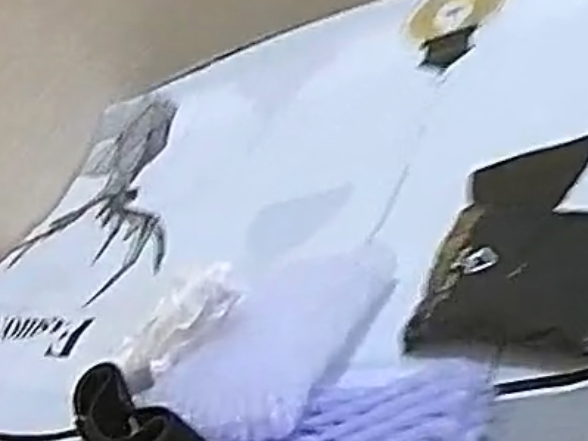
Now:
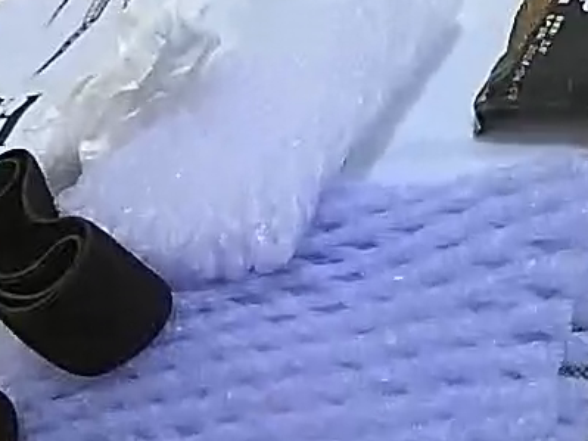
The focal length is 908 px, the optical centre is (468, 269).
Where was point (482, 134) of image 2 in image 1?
[406, 353]
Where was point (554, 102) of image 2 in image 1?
[450, 330]
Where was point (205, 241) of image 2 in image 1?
[241, 421]
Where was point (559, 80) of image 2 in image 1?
[453, 317]
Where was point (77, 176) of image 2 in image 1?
[150, 382]
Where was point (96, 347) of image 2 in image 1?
out of view
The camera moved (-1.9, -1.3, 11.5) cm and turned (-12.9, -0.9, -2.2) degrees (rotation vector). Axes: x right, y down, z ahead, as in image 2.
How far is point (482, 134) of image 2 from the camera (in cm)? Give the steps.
Match in image 1: (406, 353)
Lens distortion: small
With the camera's turn undone = (406, 353) rotated by (12.9, 0.9, 2.2) degrees = (421, 145)
Disparity in x = 421 - 482 = -61 px
Pixels from centre = 421 - 468 = -47 px
Depth = (focal length * move right - pixels from centre * move ahead) / disparity = (908 * (-1.9) - (-47) * 11.5) / (-61) = (-1725.2 - (-540.5)) / (-61) = -1184.7 / (-61) = 19.4 cm
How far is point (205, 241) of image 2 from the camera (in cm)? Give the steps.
Match in image 1: (241, 421)
Lens distortion: too large to triangulate
Depth by eye ≈ 17.4 cm
